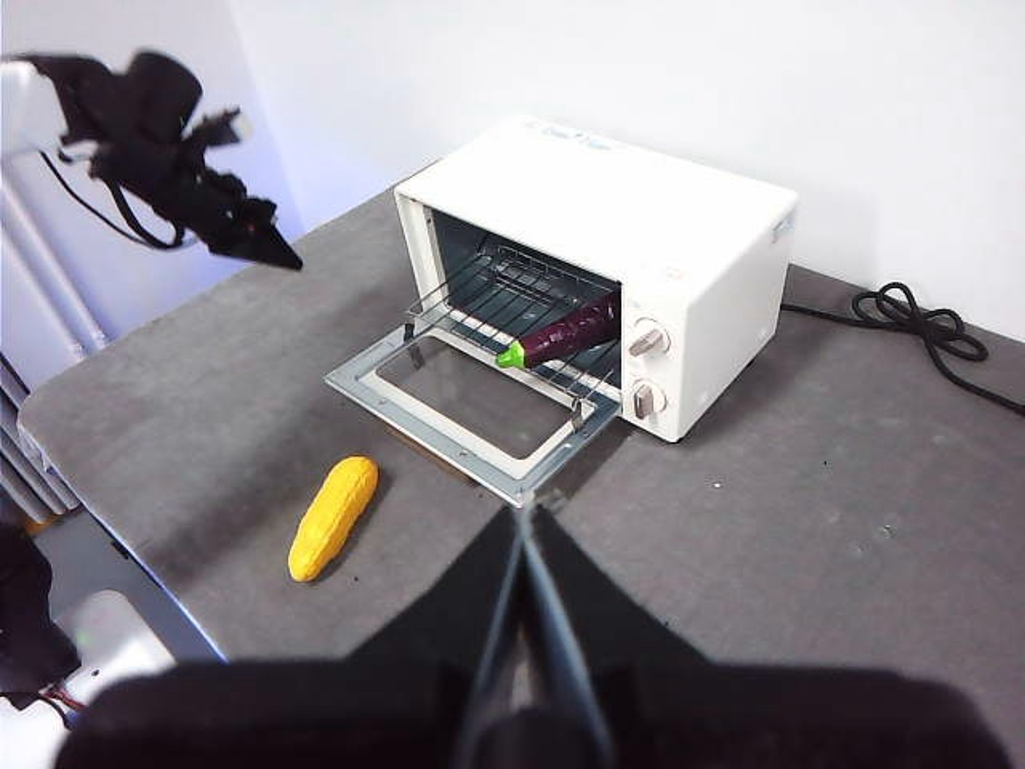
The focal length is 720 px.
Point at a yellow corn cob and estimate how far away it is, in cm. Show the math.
Location: (349, 484)
Endpoints: (294, 579), (366, 458)
Size in the image = sqrt((366 - 294)^2 + (579 - 458)^2) = 141 px
True size ≈ 13.1 cm
Distance from the camera = focal length * true size / size in the image = 720 * 13.1 / 141 = 66.9 cm
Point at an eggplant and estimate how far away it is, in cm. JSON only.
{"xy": [588, 327], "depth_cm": 71.1}
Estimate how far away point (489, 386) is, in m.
0.82
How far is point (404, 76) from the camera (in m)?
1.17
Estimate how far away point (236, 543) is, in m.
0.70
